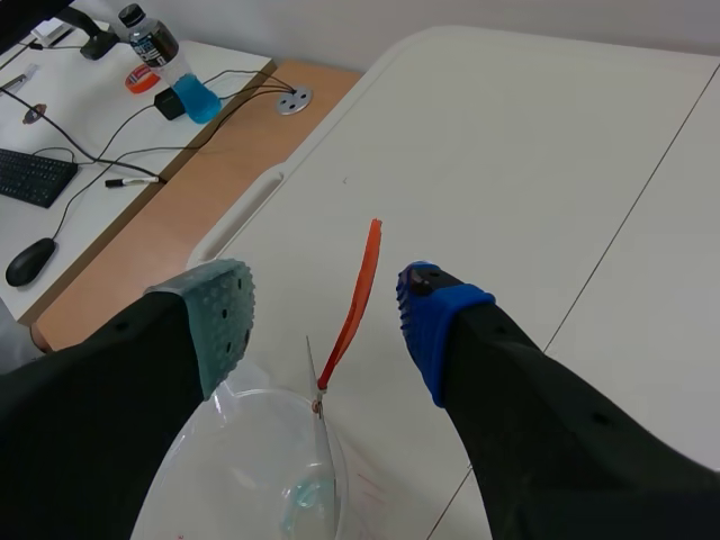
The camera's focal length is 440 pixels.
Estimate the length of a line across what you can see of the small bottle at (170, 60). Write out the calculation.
True size ≈ 6.0 cm
Endpoints: (155, 72), (181, 53)
Size in pixels = √((181 - 155)² + (72 - 53)²) = 32 px
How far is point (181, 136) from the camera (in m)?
0.871
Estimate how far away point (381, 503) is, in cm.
24.0
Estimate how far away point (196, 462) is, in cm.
21.2
